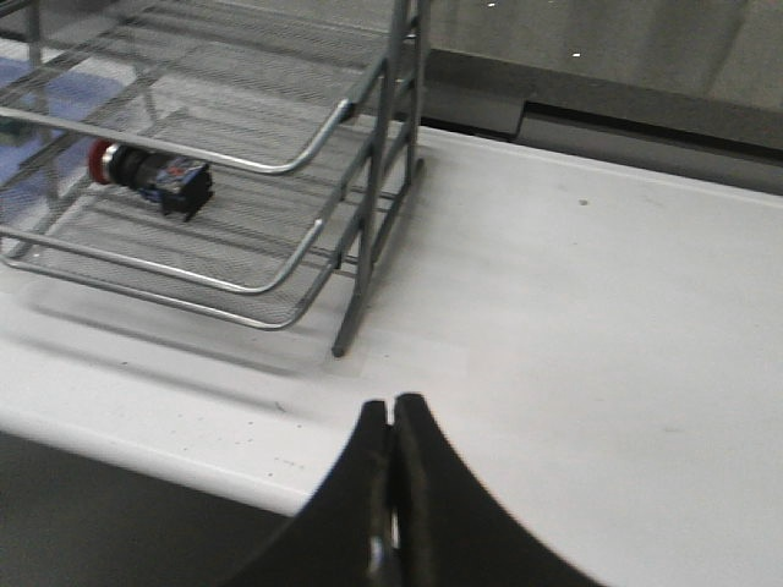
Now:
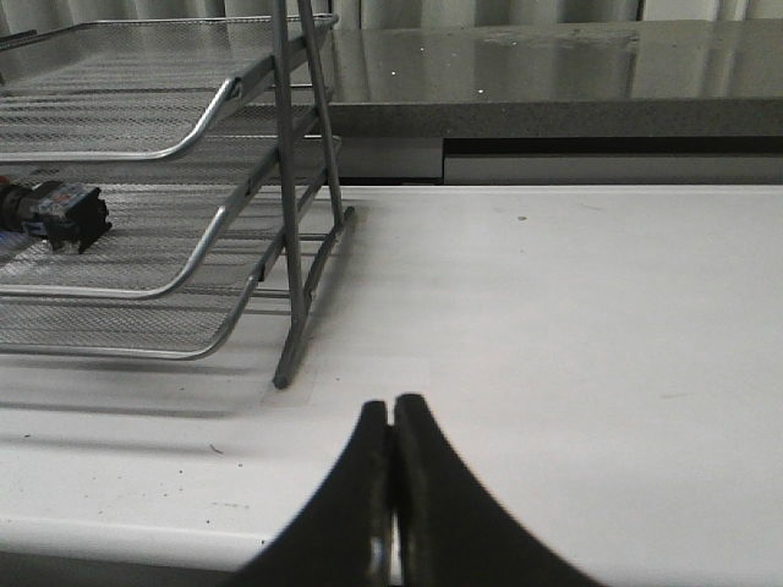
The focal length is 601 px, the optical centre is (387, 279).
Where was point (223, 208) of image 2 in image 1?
[319, 221]
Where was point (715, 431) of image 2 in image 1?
[701, 476]
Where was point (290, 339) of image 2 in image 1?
[351, 309]
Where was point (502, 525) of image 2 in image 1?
on the gripper
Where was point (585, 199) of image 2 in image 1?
[650, 191]
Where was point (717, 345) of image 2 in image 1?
[729, 389]
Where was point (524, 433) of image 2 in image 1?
[538, 445]
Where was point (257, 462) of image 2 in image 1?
[313, 427]
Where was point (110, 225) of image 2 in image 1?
[212, 194]
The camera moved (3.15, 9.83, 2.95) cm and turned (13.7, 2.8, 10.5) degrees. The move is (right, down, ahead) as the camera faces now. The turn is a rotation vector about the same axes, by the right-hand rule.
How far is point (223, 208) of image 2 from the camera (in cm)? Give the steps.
In image 1: (319, 221)
Lens distortion: small
Corrected for the turn = (319, 221) rotated by (-13.7, -2.8, -10.5) degrees = (292, 381)
Disparity in y = 381 − 208 = 173 px
Pixels from centre = 381 − 279 = 102 px
Depth = (focal length × move down − pixels from centre × move ahead) / disparity = (601 × 9.83 − 102 × 2.95) / 173 = (5907.83 − 300.9) / 173 = 5606.93 / 173 = 32.4 cm
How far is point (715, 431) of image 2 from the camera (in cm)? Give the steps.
In image 1: (701, 476)
Lens distortion: small
Corrected for the turn = (701, 476) rotated by (-13.7, -2.8, -10.5) degrees = (741, 577)
Disparity in y = 577 − 431 = 146 px
Pixels from centre = 577 − 279 = 298 px
Depth = (focal length × move down − pixels from centre × move ahead) / disparity = (601 × 9.83 − 298 × 2.95) / 146 = (5907.83 − 879.1) / 146 = 5028.73 / 146 = 34.4 cm
